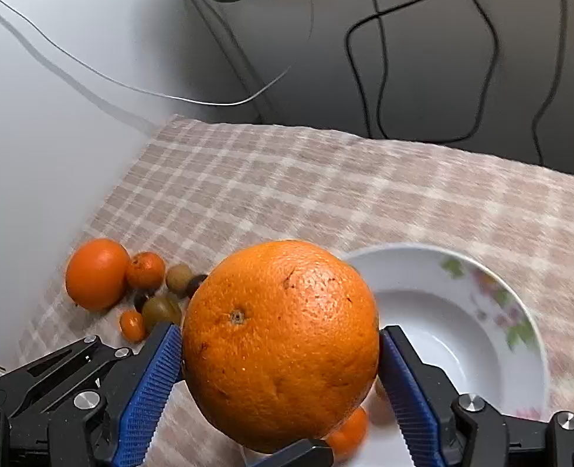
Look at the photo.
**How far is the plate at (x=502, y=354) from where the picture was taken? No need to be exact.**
Roughly 16 centimeters.

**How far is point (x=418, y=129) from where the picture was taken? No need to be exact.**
Roughly 46 centimeters.

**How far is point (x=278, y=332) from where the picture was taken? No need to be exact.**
Roughly 10 centimeters.

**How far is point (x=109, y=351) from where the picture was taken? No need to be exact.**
Roughly 15 centimeters.

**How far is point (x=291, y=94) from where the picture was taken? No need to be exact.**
Roughly 55 centimeters.

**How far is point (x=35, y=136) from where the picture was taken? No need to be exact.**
Roughly 36 centimeters.

